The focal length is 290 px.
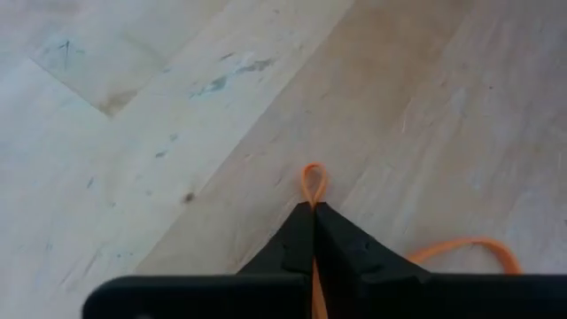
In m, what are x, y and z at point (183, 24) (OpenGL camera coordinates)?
(-0.036, 0.048, -0.100)

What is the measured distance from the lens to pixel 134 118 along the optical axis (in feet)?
0.309

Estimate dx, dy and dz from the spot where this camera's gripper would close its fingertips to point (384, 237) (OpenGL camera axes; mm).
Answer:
(21, -5, 18)

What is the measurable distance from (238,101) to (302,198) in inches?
1.51

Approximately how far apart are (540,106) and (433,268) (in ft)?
0.224

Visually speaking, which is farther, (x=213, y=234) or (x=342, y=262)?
(x=213, y=234)

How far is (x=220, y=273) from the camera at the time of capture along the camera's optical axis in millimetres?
88

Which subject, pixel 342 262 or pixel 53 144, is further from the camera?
pixel 53 144

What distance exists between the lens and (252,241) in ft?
0.295

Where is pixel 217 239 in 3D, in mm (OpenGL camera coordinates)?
(-21, -24, -90)

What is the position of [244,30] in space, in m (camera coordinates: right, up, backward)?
(-0.014, 0.046, -0.100)

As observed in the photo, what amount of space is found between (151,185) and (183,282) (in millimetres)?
65

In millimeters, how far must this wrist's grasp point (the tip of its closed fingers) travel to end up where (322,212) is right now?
17

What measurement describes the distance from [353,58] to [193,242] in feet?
0.266

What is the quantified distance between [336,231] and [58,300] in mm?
86

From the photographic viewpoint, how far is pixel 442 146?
96mm

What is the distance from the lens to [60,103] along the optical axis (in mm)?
94

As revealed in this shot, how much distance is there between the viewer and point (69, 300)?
0.086 m

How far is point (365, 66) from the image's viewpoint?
9.9 centimetres

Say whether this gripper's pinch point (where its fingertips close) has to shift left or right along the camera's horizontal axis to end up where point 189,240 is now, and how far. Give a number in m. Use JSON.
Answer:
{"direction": "left", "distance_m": 0.040}

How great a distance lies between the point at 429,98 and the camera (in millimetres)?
99

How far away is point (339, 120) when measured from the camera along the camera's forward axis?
9.6 centimetres
